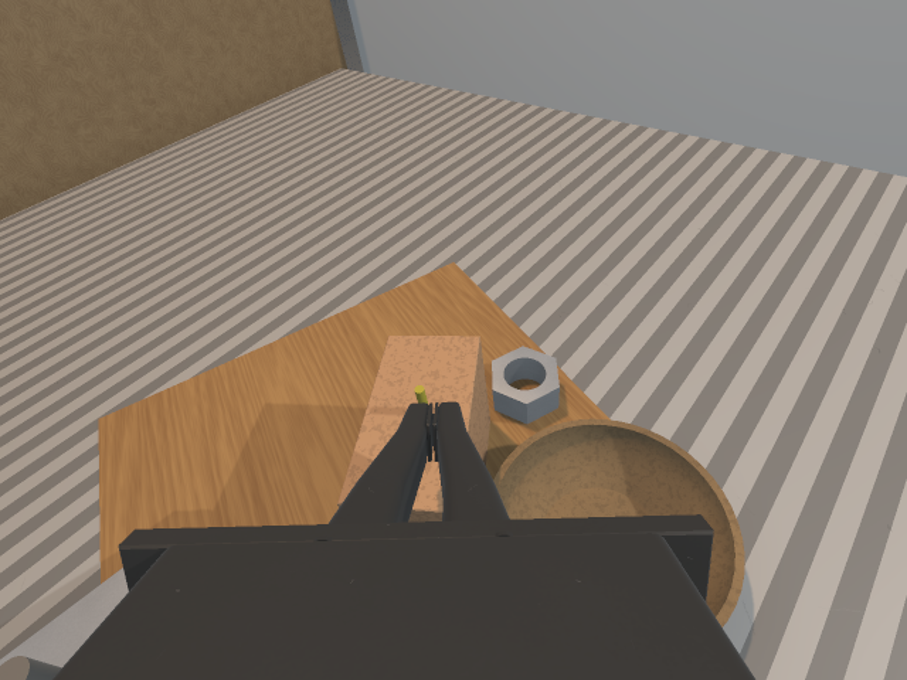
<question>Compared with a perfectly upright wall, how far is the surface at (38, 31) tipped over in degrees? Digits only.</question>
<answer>0</answer>
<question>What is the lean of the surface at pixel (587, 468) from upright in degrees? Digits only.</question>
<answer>54</answer>
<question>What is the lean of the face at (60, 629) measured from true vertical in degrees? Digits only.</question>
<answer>90</answer>
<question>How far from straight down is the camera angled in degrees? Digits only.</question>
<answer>44</answer>
